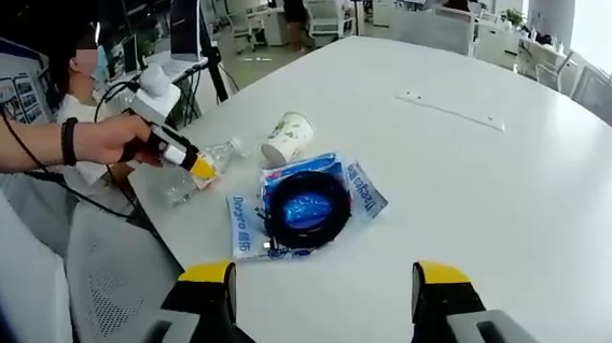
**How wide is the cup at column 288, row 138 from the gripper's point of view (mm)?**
56 millimeters

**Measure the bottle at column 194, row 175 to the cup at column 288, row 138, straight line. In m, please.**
0.168 meters

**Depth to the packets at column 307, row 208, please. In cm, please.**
30.1 centimeters

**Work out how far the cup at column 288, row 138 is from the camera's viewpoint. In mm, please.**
365 millimeters

